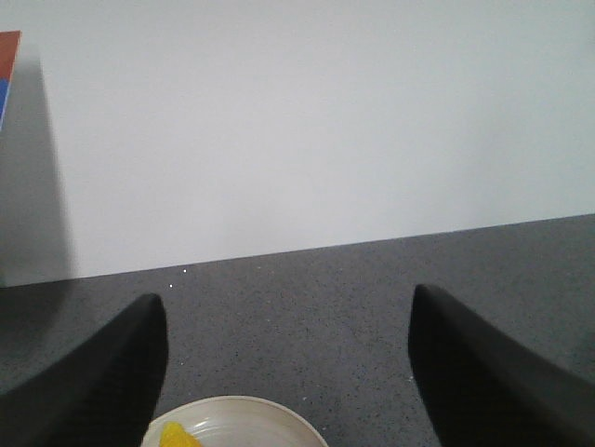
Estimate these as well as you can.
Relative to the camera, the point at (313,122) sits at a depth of 62.0 centimetres.
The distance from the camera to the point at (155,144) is 60.9 centimetres.
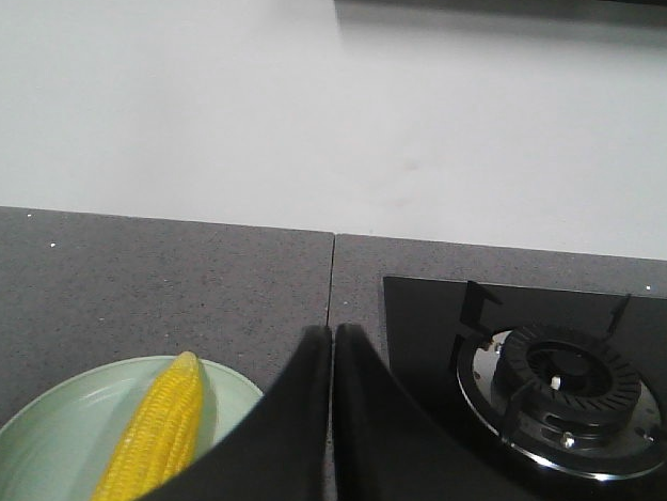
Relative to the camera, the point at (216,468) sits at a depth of 6.5 centimetres.
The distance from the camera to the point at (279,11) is 55.8 centimetres.
